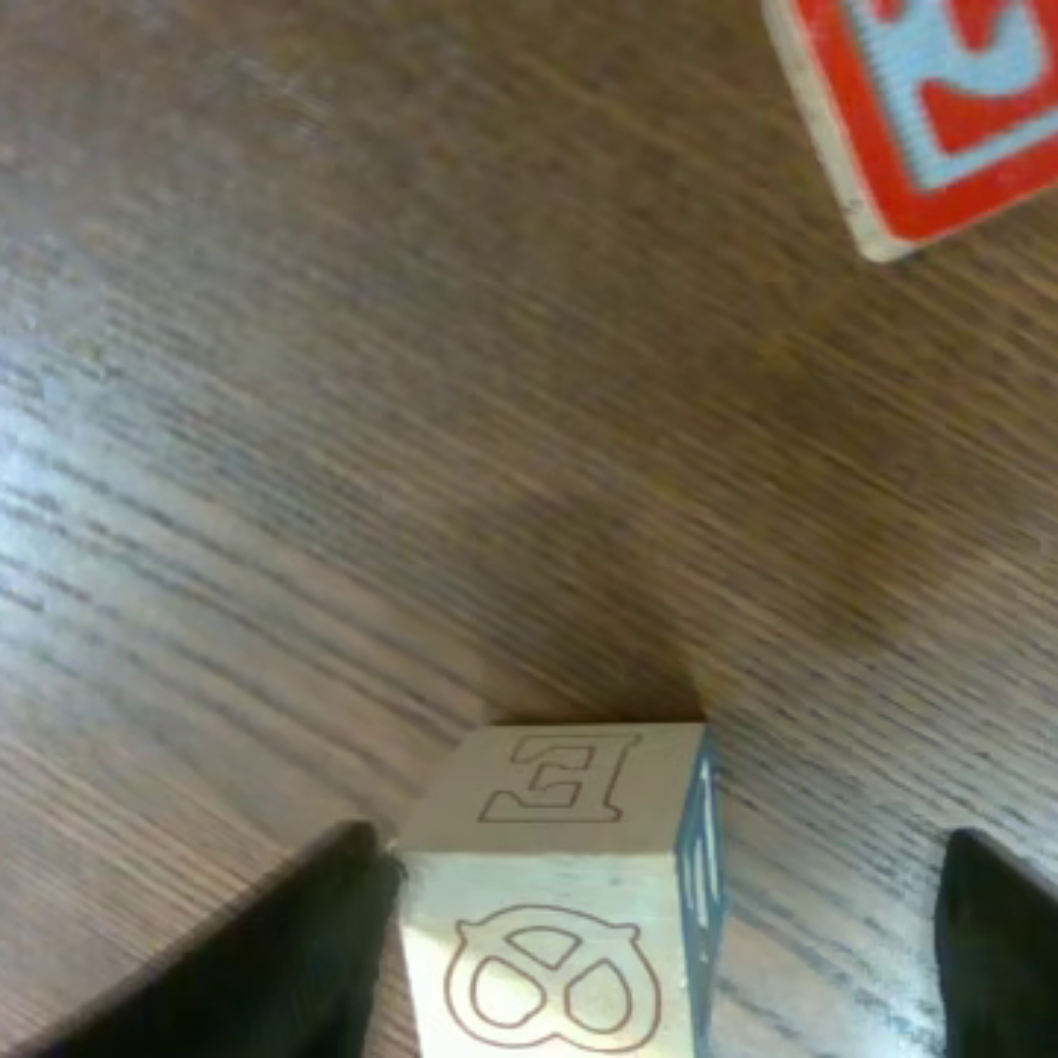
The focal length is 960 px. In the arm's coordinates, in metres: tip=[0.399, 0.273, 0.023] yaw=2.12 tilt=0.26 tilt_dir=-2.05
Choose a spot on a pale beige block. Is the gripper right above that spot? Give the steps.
Pale beige block: pixel (556, 847)
Where the gripper would land: (654, 873)
Error right in the picture ≈ -0.011 m
Error up in the picture ≈ 0.002 m
Picture right, in the arm's axes = (cos(yaw), sin(yaw)) = (cos(2.12), sin(2.12)) = (-0.522, 0.853)
Picture up, in the arm's axes = (-sin(yaw), cos(yaw)) = (-0.853, -0.522)
Move = error right * picture right + error up * picture up = -0.011 * (-0.522, 0.853) + 0.002 * (-0.853, -0.522) = (0.004, -0.010) m
Target = tip + move = (0.399, 0.273) + (0.004, -0.010) = (0.403, 0.263) m
Length of the move = sqrt(0.004^2 + (-0.010)^2) = 0.011 m
Lined up (within 0.02 m)? 0.011 < 0.02, so yes
